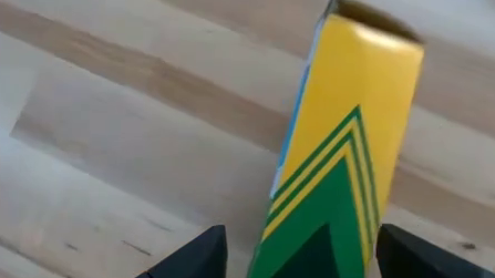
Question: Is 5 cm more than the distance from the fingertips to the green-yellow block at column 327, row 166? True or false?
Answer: true

